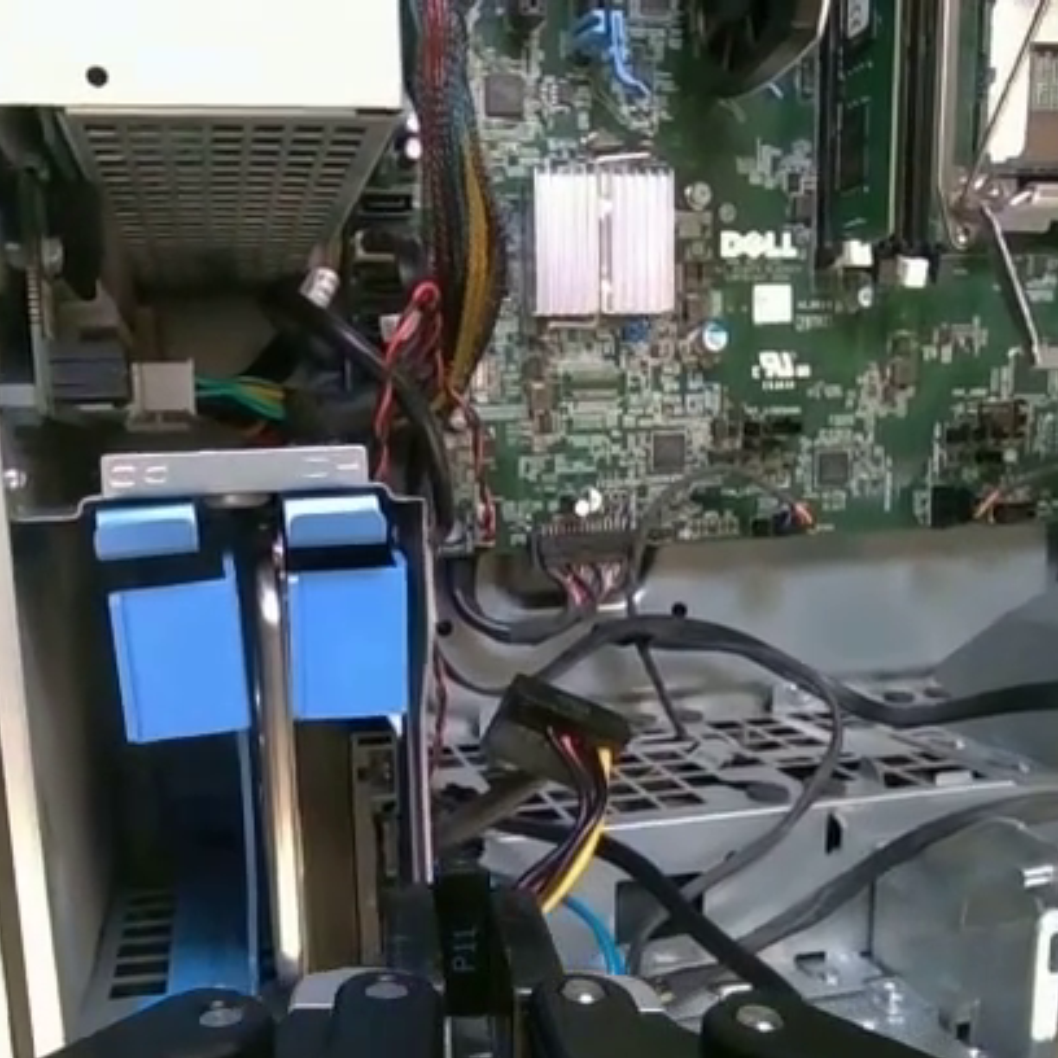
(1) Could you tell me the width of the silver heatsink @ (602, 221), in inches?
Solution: around 1.7 in
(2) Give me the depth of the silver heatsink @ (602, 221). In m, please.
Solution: around 0.308 m
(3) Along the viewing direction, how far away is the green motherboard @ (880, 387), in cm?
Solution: around 33.9 cm
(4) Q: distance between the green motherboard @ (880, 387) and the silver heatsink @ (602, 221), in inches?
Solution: around 4.4 in
